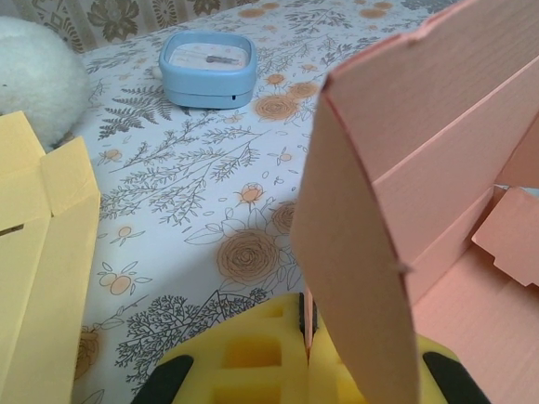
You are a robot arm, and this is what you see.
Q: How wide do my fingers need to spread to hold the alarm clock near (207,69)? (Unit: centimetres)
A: 8.7
